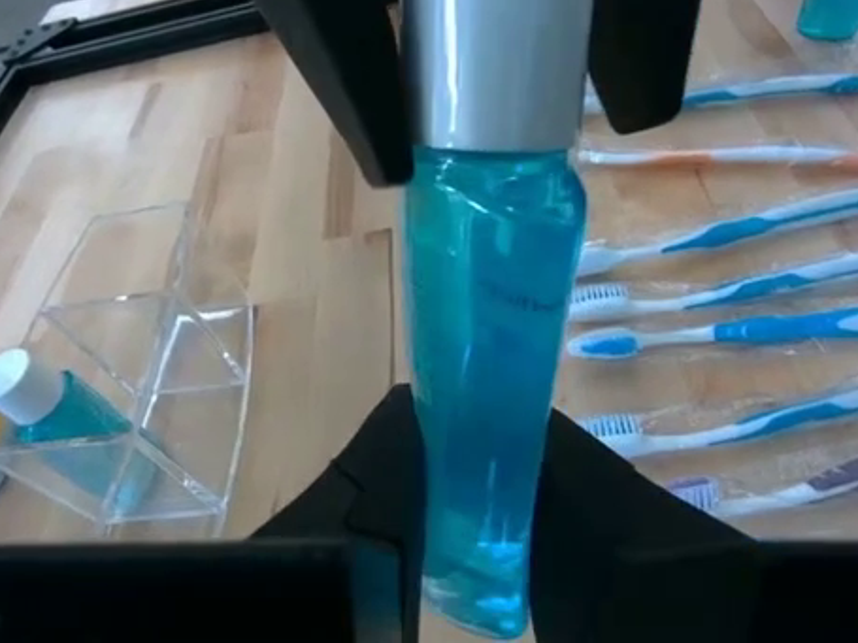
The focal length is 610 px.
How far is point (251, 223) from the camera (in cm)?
40.7
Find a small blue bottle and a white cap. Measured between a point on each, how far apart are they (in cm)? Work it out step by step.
Small blue bottle: pixel (491, 55), depth ≈ 6.6 cm
White cap: pixel (17, 385), depth ≈ 23.2 cm
Offset across the image ≈ 16.8 cm
Depth offset = 23.2 - 6.6 = 16.6 cm
Total distance = √(offset across the image² + depth offset²) = √(16.8² + 16.6²) = 23.6 cm
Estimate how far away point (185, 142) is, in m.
0.48
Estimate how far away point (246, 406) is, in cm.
32.0
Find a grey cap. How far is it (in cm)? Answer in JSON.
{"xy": [496, 17], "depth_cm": 6.4}
